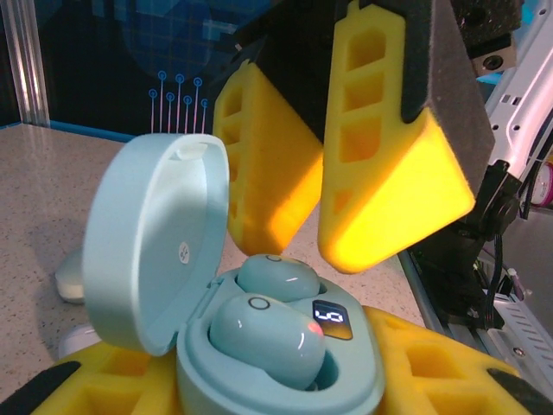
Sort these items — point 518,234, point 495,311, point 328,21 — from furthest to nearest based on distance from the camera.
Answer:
point 518,234, point 495,311, point 328,21

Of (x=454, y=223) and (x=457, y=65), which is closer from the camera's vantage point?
(x=457, y=65)

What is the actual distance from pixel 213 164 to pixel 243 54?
59mm

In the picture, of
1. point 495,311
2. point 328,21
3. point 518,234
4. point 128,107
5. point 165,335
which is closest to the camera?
point 165,335

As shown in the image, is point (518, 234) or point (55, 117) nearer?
point (518, 234)

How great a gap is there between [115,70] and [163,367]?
0.751 metres

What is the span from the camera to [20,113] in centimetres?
68.9

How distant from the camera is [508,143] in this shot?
337mm

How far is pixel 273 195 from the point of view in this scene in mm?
111

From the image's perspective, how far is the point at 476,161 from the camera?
0.271 feet

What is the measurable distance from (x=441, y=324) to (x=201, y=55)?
60.1 cm

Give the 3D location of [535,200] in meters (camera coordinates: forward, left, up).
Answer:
(0.717, -0.558, 0.015)

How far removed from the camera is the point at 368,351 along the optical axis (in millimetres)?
62

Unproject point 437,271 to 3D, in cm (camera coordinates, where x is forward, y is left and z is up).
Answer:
(41.1, -19.8, -7.9)

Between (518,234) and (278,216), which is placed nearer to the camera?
(278,216)

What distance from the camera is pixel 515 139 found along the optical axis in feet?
1.099

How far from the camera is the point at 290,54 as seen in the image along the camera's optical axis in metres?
0.126

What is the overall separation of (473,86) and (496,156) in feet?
1.043

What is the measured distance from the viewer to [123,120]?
2.357 ft

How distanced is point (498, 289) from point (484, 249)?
95 millimetres

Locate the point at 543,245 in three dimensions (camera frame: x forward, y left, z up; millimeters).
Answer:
(564, -452, -65)

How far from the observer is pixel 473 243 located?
0.386m

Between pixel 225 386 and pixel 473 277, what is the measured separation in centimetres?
44.1
